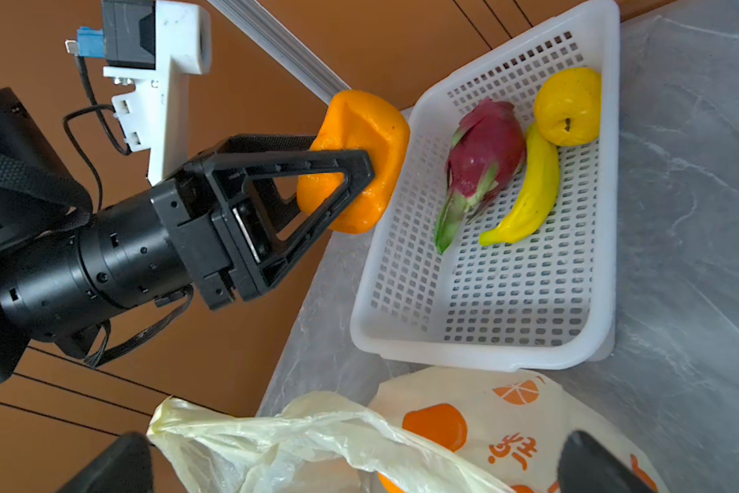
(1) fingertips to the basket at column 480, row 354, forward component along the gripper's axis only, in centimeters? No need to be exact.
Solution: about 18 centimeters
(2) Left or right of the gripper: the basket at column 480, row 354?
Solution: right
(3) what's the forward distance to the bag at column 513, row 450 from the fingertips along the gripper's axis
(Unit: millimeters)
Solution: about 102 millimeters
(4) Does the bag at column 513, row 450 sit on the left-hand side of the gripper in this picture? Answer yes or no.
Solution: no
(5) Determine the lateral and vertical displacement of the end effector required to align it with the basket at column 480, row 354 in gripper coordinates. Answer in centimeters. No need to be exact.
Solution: 10 centimeters right, 14 centimeters down
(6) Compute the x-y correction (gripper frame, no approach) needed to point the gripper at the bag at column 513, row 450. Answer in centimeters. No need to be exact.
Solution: 10 centimeters right, 14 centimeters down
